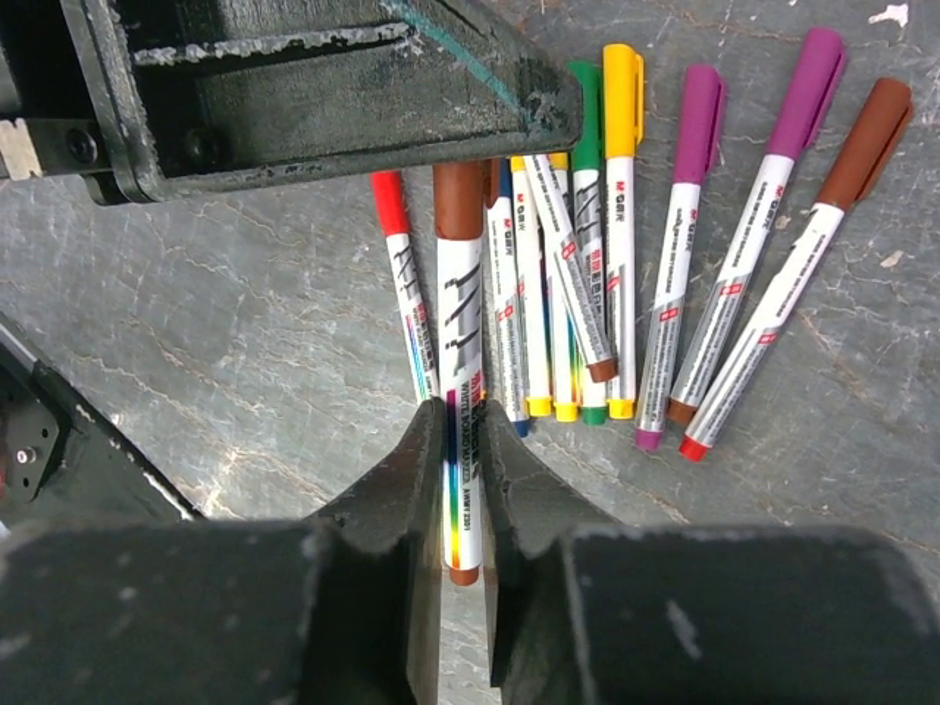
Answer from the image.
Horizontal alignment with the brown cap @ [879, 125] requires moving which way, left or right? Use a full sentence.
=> In this image, the brown cap @ [879, 125] sits on the gripper's right.
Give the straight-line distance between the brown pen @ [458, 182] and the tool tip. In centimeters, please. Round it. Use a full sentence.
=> The Euclidean distance from the gripper fingertips to the brown pen @ [458, 182] is 6 centimetres.
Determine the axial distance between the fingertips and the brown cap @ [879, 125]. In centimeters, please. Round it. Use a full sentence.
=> Measured along the approach axis, the fingertips are short of the brown cap @ [879, 125] by 9 centimetres.
